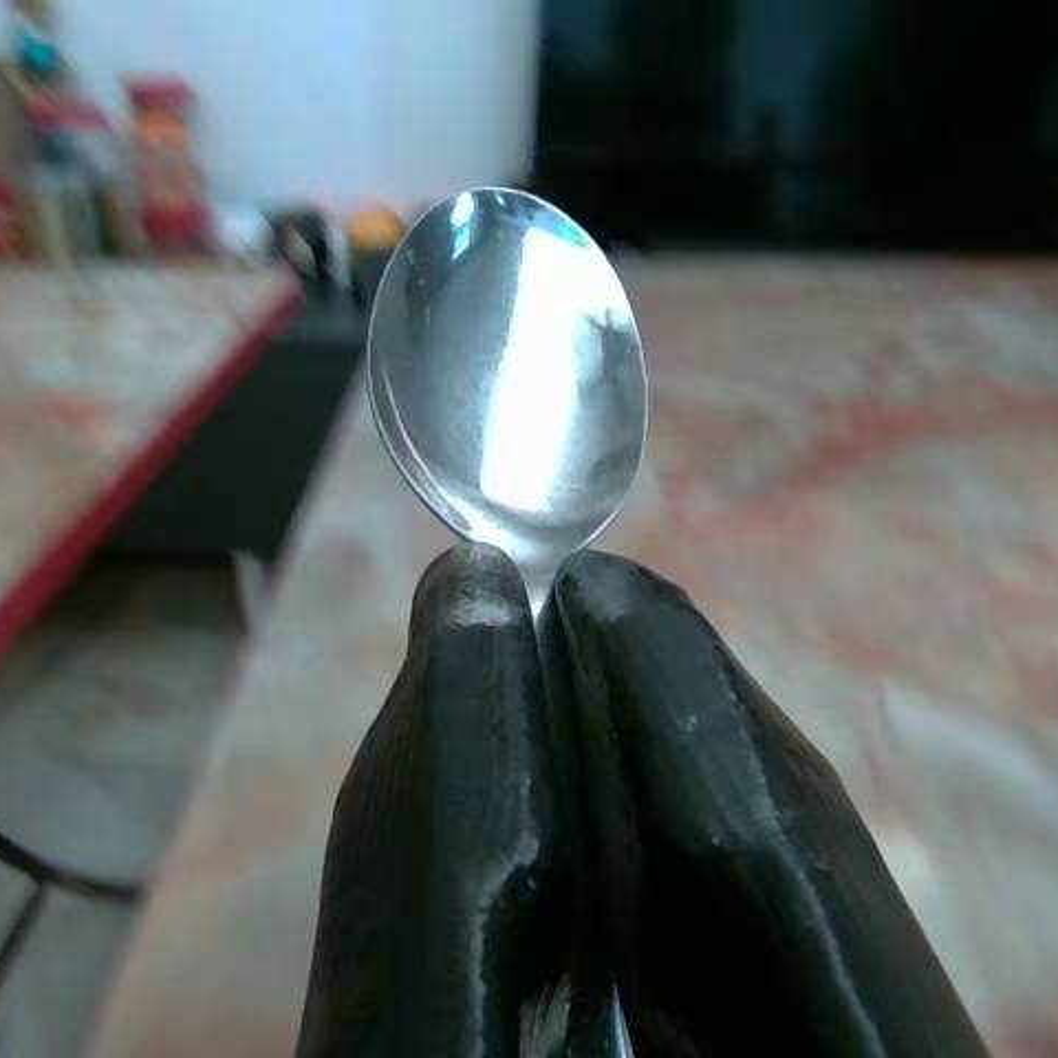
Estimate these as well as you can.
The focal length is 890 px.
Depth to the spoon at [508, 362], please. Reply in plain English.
It's about 4.8 inches away.
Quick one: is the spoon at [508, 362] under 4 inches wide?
yes
